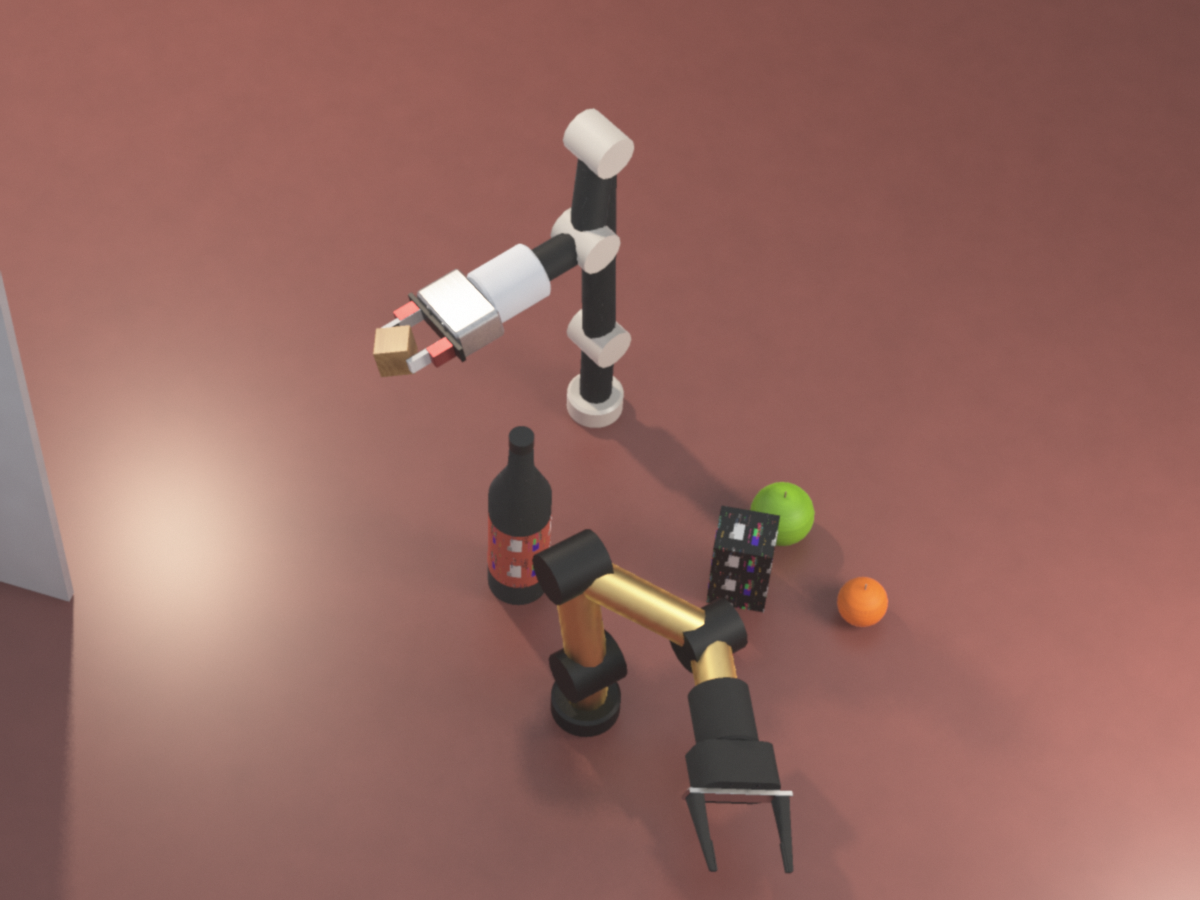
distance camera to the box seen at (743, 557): 315 centimetres
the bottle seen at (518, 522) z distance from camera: 308 centimetres
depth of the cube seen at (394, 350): 296 centimetres
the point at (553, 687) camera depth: 312 centimetres
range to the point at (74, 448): 334 centimetres
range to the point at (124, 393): 340 centimetres
